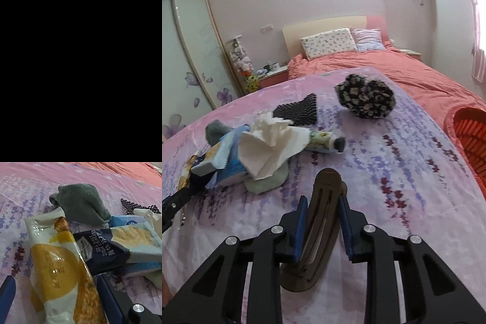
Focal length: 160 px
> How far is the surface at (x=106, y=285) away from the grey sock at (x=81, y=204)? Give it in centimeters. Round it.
Approx. 13 centimetres.
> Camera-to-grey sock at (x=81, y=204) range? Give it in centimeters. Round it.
Approx. 20 centimetres.
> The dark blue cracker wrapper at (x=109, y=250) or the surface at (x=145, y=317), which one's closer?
The surface at (x=145, y=317).
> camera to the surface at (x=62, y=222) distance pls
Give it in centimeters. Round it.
Approx. 15 centimetres.
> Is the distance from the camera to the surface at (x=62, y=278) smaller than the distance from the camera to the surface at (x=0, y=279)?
Yes.
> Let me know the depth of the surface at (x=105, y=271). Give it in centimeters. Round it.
Approx. 14 centimetres.
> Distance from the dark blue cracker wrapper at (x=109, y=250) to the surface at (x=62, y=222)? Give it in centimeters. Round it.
Approx. 5 centimetres.
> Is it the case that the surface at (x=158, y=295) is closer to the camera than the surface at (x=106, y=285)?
No.
